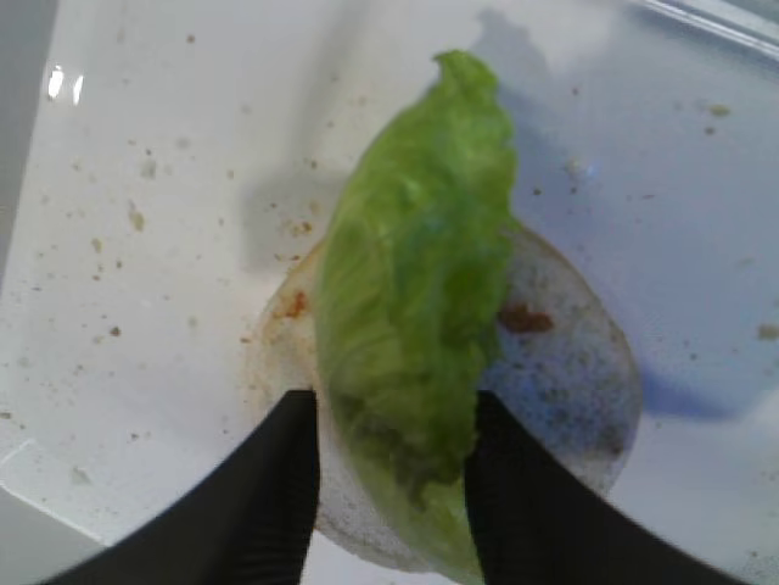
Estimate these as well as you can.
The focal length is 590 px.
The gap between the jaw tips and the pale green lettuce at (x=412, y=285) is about 3.6 centimetres.
